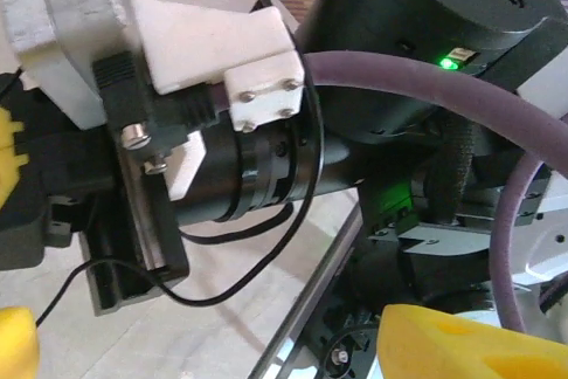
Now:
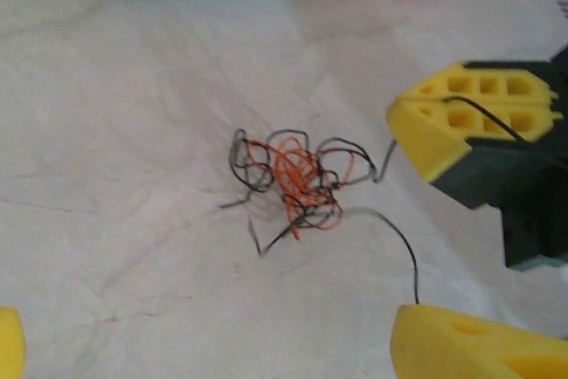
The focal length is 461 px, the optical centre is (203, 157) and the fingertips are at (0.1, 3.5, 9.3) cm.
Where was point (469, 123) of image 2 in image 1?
out of view
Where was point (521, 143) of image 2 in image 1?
out of view
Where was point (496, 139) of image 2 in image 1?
out of view
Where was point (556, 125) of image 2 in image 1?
[23, 176]
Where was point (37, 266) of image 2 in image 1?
out of view
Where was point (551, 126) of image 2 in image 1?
[16, 181]
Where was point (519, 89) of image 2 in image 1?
out of view
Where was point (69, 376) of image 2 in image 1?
out of view
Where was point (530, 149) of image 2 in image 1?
out of view
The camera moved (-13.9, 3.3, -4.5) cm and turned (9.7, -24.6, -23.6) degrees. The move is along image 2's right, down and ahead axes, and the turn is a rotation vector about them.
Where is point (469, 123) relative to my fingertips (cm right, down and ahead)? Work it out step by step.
Same point in image 1: out of view, so can't triangulate
Depth by eye ≈ 20.1 cm
Right of the camera = (x − centre x) × depth ÷ focal length = (469 − 203) × 20.1 ÷ 461 = 11.6 cm
Down from the camera = (y − centre y) × depth ÷ focal length = (123 − 157) × 20.1 ÷ 461 = -1.5 cm
From the fingertips = (right, down, depth) − fingertips = (11.6, -1.5, 20.1) − (0.1, 3.5, 9.3) = (11.5, -5.0, 10.8) cm
Between the fingers? no
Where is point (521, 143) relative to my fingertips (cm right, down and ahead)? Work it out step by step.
Same point in image 1: out of view, so can't triangulate
Depth by eye ≈ 18.6 cm
Right of the camera ≈ 13.0 cm
Down from the camera ≈ -0.6 cm
From the fingertips = (right, down, depth) − fingertips = (13.0, -0.6, 18.6) − (0.1, 3.5, 9.3) = (12.9, -4.1, 9.3) cm
Between the fingers? no
